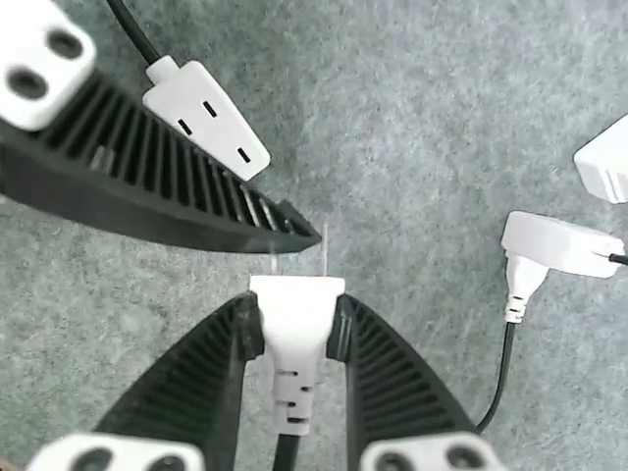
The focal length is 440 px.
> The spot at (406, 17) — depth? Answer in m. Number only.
0.203
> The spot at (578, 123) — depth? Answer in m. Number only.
0.236
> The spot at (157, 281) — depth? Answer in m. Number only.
0.205
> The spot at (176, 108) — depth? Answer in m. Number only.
0.173
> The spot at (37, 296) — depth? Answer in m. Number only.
0.195
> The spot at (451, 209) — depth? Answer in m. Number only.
0.231
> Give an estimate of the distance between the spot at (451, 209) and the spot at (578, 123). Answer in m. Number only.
0.083
